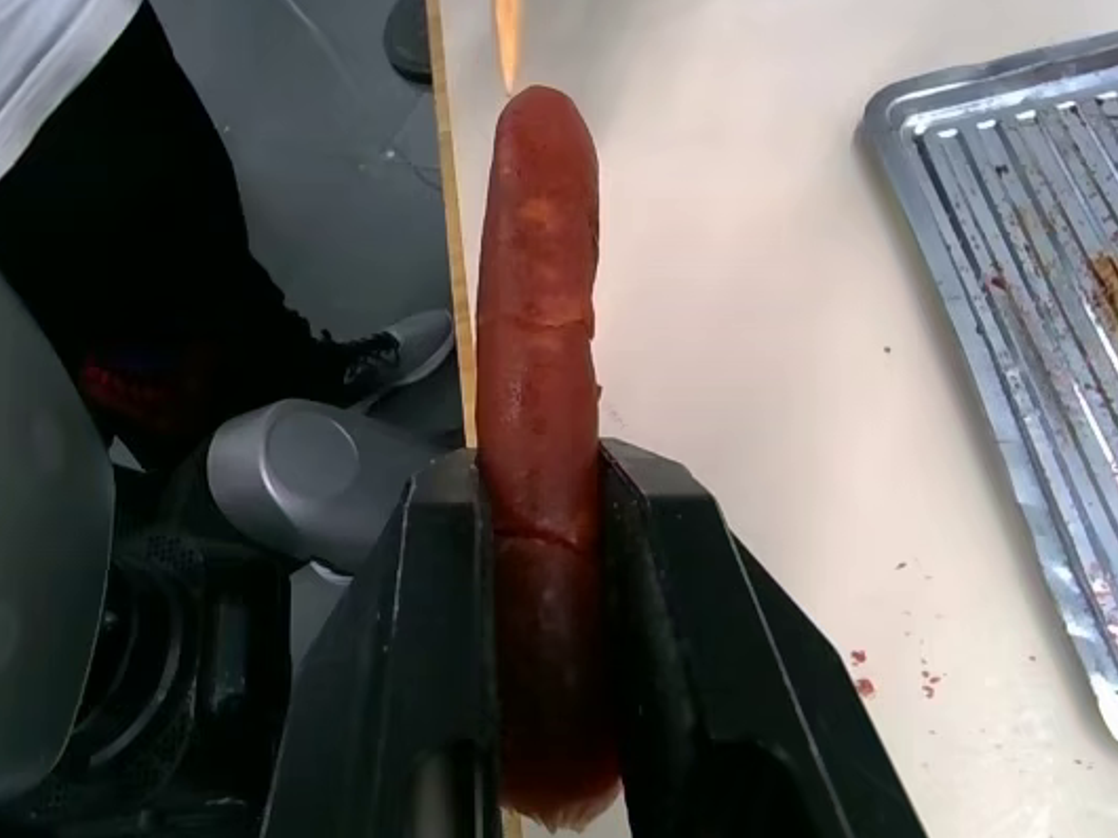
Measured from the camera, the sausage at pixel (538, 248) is 98 millimetres away.
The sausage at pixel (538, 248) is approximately 12 millimetres in width.
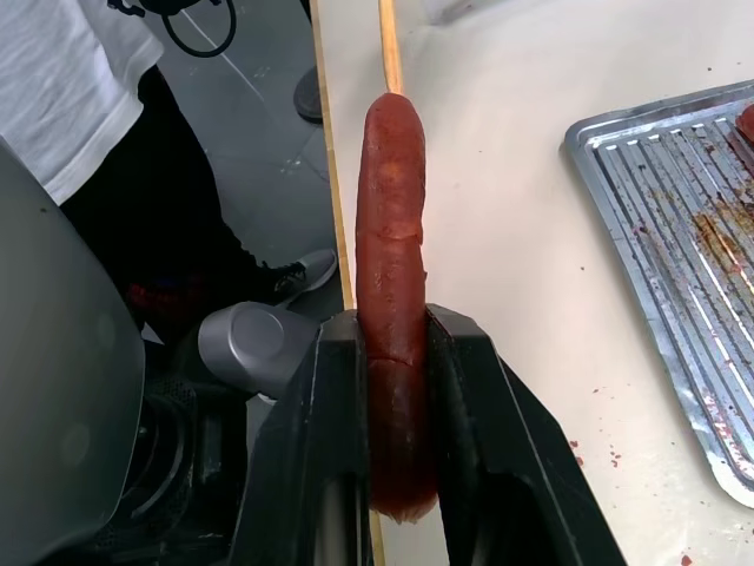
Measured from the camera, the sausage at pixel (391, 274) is 88 millimetres away.
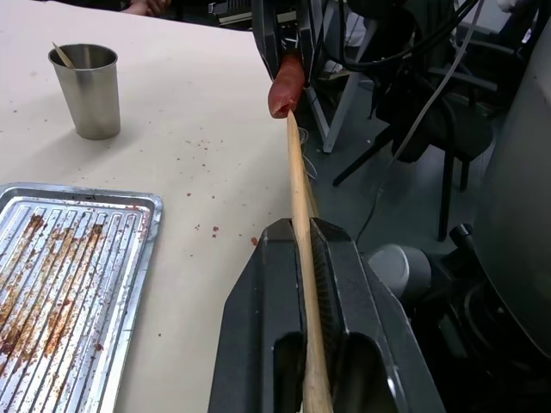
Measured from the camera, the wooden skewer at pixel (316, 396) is 63 millimetres away.
